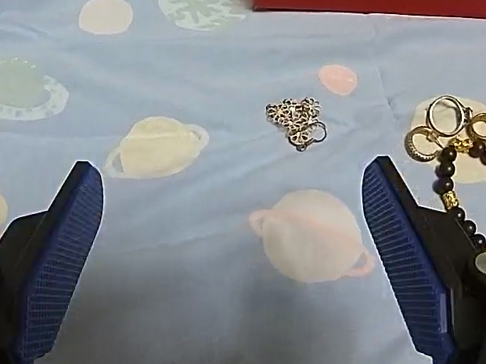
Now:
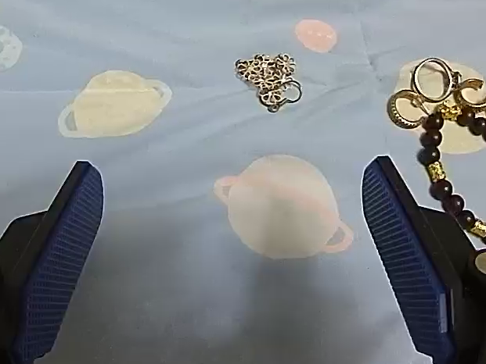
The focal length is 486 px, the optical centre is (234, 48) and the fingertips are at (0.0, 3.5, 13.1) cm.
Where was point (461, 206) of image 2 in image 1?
[473, 230]
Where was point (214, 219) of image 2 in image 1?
[248, 250]
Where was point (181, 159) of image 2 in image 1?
[217, 196]
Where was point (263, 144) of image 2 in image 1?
[291, 181]
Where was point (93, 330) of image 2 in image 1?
[131, 355]
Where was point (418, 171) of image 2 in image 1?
[434, 200]
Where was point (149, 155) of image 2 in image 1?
[188, 193]
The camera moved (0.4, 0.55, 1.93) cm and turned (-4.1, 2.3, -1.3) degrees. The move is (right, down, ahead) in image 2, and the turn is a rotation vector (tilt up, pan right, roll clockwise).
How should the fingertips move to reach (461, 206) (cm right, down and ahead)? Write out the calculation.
Same point in image 1: (473, 230)
Lens distortion: too large to triangulate
Depth ~ 16.9 cm
Right of the camera ~ 8.9 cm
Down from the camera ~ 6.2 cm
Offset = (right, down, depth) - fingertips = (8.9, 6.2, 16.9) - (0.0, 3.5, 13.1) = (8.9, 2.7, 3.8) cm
Is that point where the fingertips would close? no
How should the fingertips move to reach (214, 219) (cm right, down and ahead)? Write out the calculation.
Same point in image 1: (248, 250)
Lens distortion: too large to triangulate
Depth ~ 16.3 cm
Right of the camera ~ -0.7 cm
Down from the camera ~ 6.0 cm
Offset = (right, down, depth) - fingertips = (-0.7, 6.0, 16.3) - (0.0, 3.5, 13.1) = (-0.7, 2.5, 3.2) cm
Is that point where the fingertips would close? no
